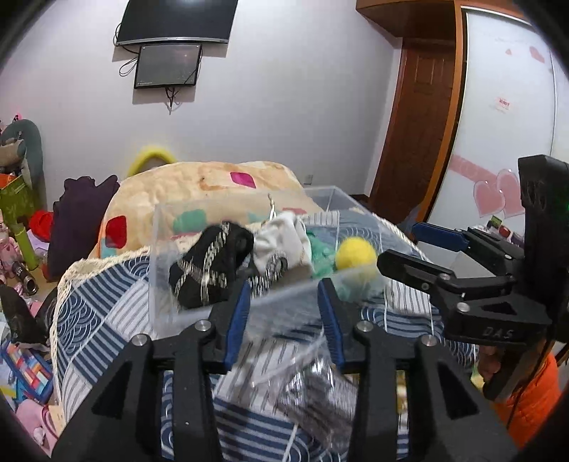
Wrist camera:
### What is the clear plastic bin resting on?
The clear bin is resting on a bed covered with patterned fabric.

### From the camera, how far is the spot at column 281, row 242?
21.2 centimeters.

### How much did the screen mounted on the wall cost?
Can't tell from the photo.

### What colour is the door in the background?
The door is brown.

